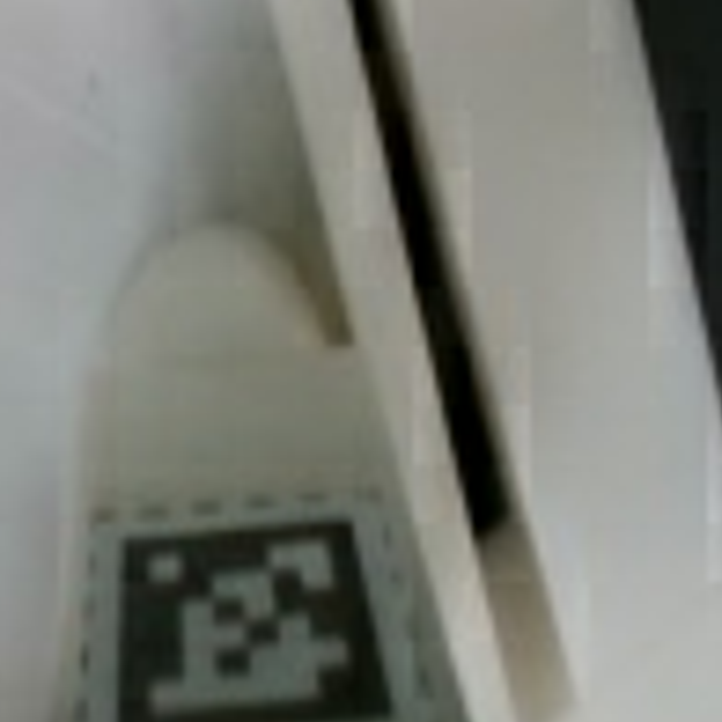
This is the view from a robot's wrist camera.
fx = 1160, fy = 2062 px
how far away is the spot at pixel (541, 165) from the spot at pixel (710, 268)
In millimeters, please. Answer in a sentence. -> The direct distance between the spot at pixel (710, 268) and the spot at pixel (541, 165) works out to 45 mm.
The spot at pixel (526, 246) and the spot at pixel (593, 593): distance (millimeters)? Answer in a sentence. -> The segment joining the spot at pixel (526, 246) and the spot at pixel (593, 593) has a length of 24 mm.
I need to know: is the spot at pixel (593, 593) over 180 mm from the camera? True or false? -> False.
Compute the norm of the vector from the spot at pixel (3, 143) to the spot at pixel (644, 534). In millimeters, please. Answer in a sentence. -> The actual distance between the spot at pixel (3, 143) and the spot at pixel (644, 534) is close to 79 mm.
Quick one: the spot at pixel (541, 165) nearer the lens than the spot at pixel (710, 268)? True or false? -> True.
From the camera, how far is the spot at pixel (504, 276) (millimeters)? Answer in a sentence. -> From the lens, the spot at pixel (504, 276) is about 126 mm away.
From the viewpoint of this shot, is the spot at pixel (644, 534) under 280 mm away? True or false? -> True.
Give the depth of the spot at pixel (3, 143) relative to the camera. In millimeters, please. Answer in a sentence. -> The distance from the camera to the spot at pixel (3, 143) is 140 mm.
